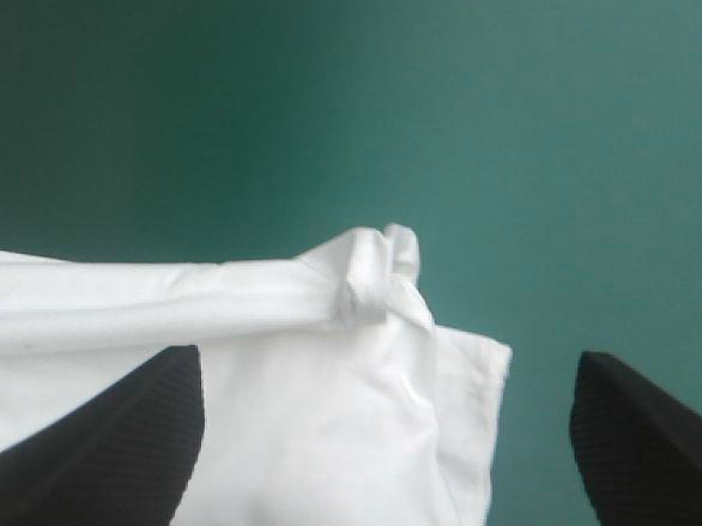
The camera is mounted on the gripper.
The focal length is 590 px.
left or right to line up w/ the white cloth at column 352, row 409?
Left.
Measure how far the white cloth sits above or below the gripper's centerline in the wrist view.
Down: 9.5 cm.
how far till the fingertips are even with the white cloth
11.9 cm.
